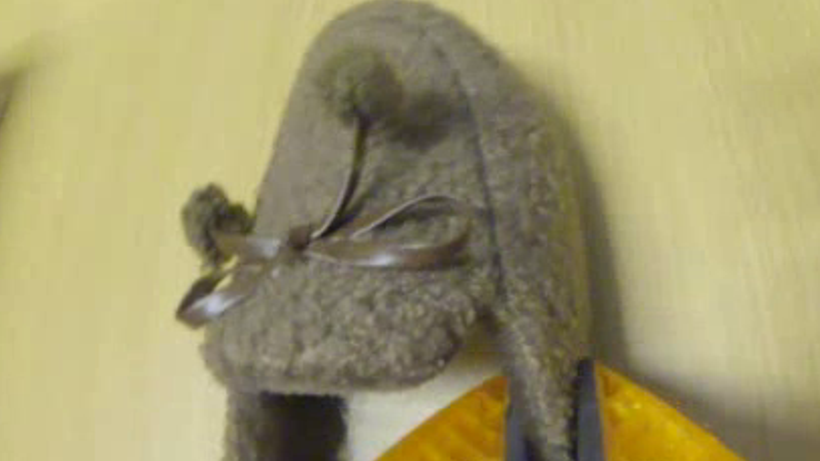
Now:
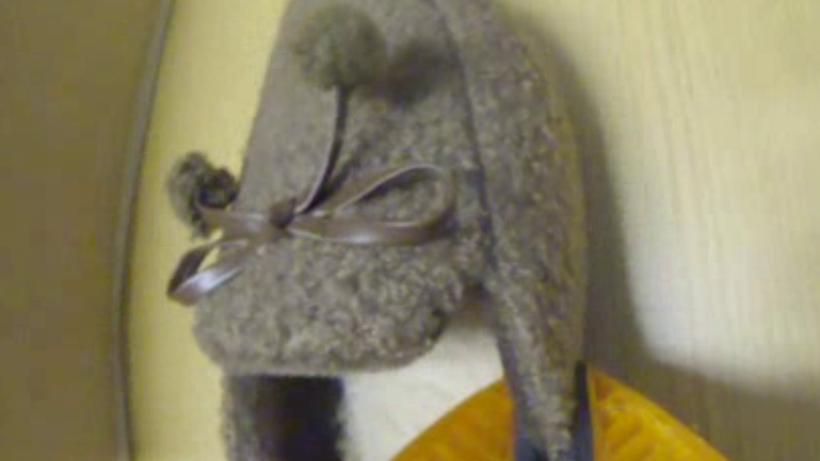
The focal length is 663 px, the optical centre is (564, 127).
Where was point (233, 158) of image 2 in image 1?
[19, 234]
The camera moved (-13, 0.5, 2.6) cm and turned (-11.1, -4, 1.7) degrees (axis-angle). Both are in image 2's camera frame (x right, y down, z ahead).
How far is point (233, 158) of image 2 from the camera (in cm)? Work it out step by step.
In image 1: (19, 234)
Lens distortion: too large to triangulate
Estimated depth ≈ 27.1 cm
